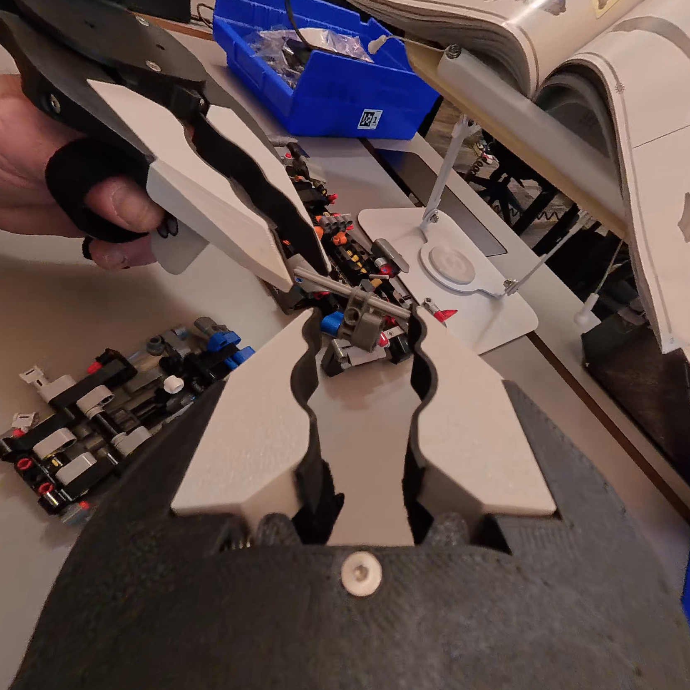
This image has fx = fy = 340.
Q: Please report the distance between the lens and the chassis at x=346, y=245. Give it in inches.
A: roughly 12.4 inches
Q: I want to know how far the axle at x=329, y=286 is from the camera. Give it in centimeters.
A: roughly 14.4 centimeters
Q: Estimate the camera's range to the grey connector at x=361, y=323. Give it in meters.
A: roughly 0.133 meters
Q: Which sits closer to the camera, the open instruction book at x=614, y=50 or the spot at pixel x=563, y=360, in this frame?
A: the open instruction book at x=614, y=50
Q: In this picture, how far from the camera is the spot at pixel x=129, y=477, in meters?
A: roughly 0.070 meters
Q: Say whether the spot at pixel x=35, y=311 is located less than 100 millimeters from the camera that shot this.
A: nope
